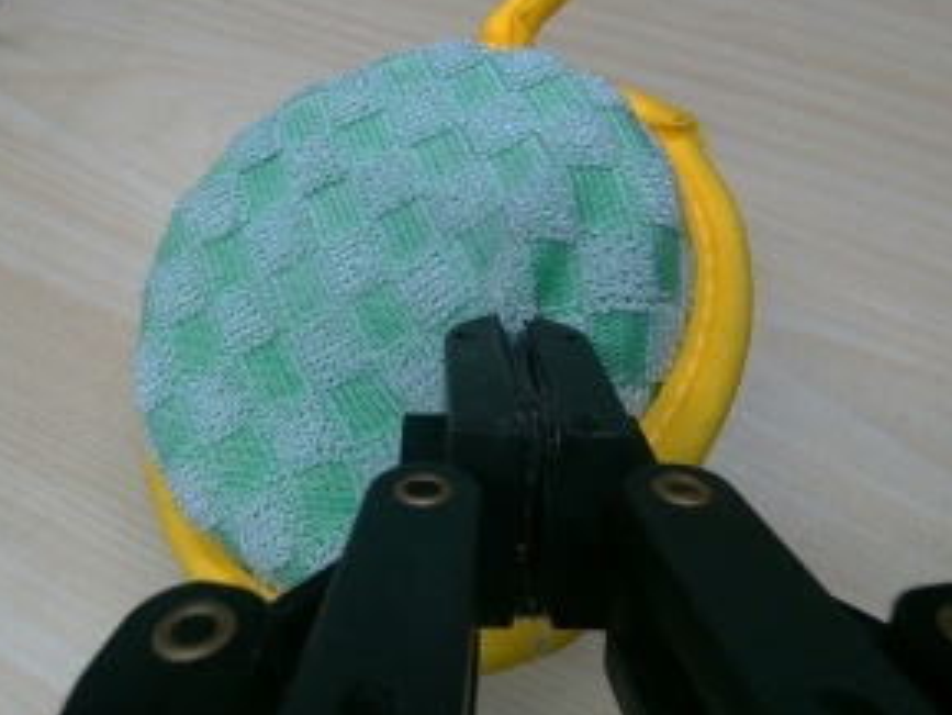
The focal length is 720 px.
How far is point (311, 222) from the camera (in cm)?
13.4
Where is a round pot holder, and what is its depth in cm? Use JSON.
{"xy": [410, 285], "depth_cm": 12.1}
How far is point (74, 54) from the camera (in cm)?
23.2
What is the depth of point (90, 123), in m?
0.220
